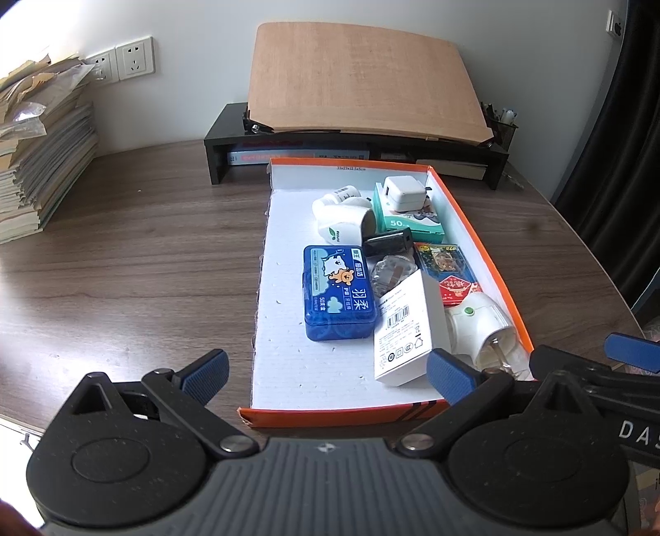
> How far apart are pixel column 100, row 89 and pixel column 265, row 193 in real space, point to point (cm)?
48.6 centimeters
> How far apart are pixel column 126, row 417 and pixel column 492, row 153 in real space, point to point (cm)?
53.9 centimeters
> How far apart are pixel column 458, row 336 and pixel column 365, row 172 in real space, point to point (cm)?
26.6 centimeters
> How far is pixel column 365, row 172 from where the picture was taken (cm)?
40.3 centimeters
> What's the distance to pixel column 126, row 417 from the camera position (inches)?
2.4 inches
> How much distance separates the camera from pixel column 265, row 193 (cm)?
40.7 centimeters
